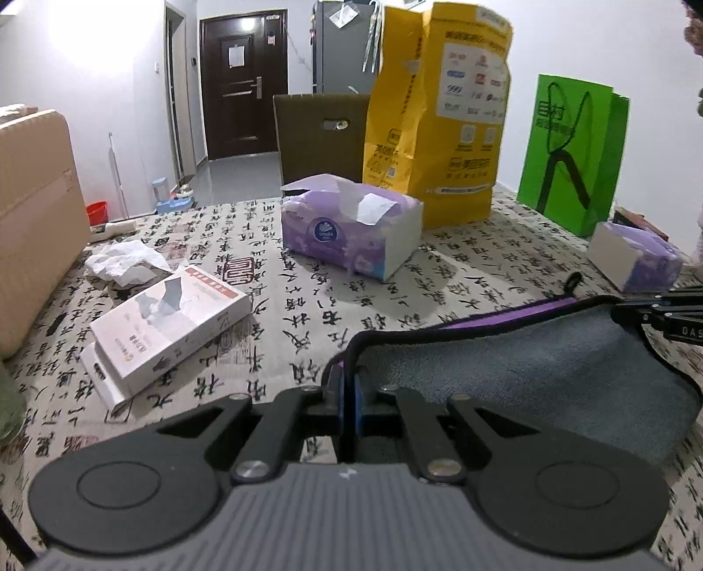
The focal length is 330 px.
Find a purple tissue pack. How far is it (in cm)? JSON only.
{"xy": [364, 229], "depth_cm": 30.1}
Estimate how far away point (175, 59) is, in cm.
259.5
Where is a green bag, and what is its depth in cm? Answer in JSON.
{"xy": [579, 120], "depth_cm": 38.7}
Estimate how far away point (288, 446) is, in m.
0.069
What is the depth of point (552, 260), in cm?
38.3
